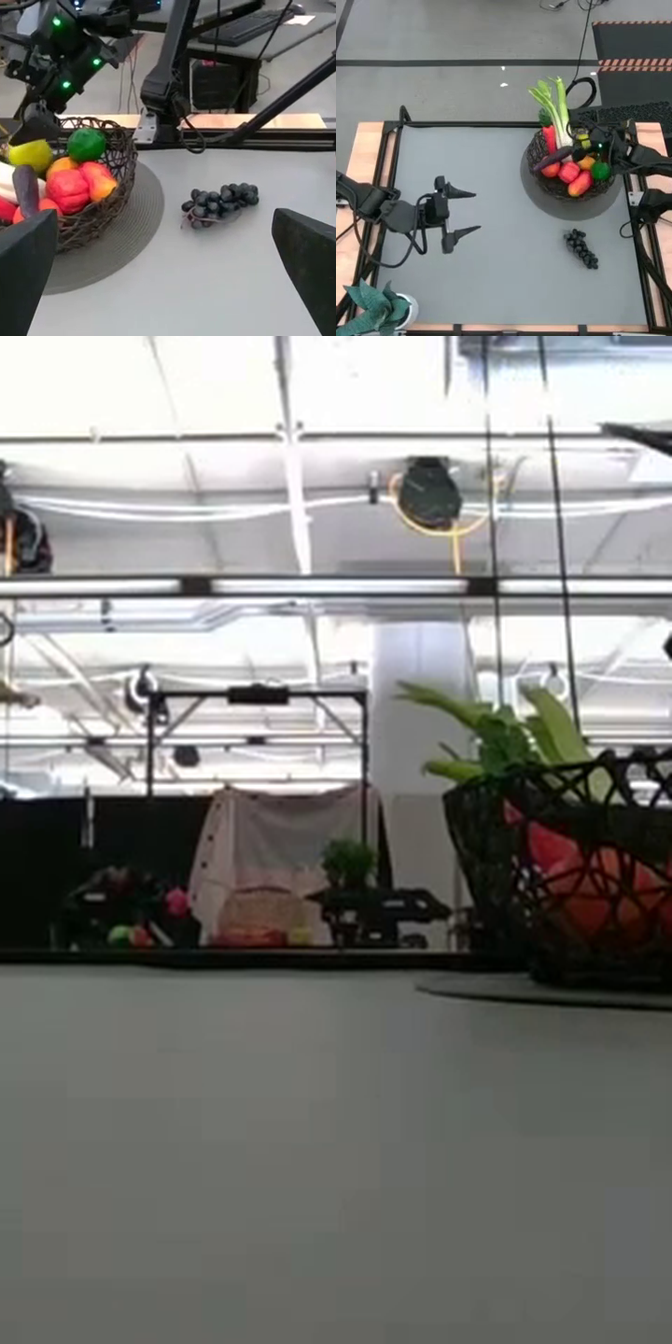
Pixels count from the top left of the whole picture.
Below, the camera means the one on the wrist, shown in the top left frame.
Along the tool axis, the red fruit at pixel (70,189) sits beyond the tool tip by 351 millimetres.
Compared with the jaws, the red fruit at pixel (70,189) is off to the left.
